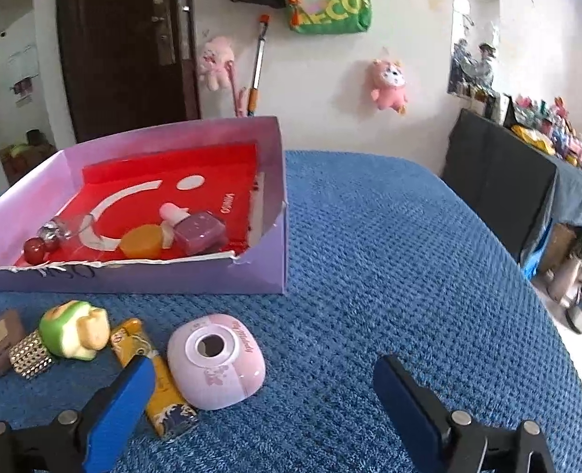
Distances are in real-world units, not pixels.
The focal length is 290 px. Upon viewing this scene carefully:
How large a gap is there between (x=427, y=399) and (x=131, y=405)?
99 mm

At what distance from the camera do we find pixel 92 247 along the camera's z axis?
22.4 centimetres

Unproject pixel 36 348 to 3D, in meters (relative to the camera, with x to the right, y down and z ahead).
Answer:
(-0.155, 0.063, 0.113)

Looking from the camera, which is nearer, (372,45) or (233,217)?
(233,217)

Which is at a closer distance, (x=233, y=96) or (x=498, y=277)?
(x=498, y=277)

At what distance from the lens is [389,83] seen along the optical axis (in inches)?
40.86

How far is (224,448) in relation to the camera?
10.4 cm

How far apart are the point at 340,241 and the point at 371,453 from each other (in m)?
0.168

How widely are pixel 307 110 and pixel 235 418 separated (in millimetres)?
1259

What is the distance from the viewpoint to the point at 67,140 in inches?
44.83

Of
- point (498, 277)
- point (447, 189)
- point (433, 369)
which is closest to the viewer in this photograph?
point (433, 369)

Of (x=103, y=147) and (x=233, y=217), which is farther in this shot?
(x=103, y=147)

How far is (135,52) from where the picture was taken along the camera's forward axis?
0.735m

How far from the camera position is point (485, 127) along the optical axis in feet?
3.198

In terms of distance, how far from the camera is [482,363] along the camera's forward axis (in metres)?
0.143

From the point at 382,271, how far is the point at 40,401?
260 millimetres

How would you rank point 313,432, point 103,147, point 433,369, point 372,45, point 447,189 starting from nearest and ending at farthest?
point 313,432 → point 433,369 → point 103,147 → point 447,189 → point 372,45

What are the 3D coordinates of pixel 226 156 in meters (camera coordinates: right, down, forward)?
(-0.077, -0.101, 0.340)

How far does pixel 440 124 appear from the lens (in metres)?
1.220

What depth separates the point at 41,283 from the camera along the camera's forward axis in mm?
163

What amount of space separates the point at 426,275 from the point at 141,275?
210 millimetres

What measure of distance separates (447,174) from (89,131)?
5.804ft

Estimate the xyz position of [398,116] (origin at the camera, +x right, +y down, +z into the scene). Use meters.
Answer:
(0.511, -0.577, 1.204)
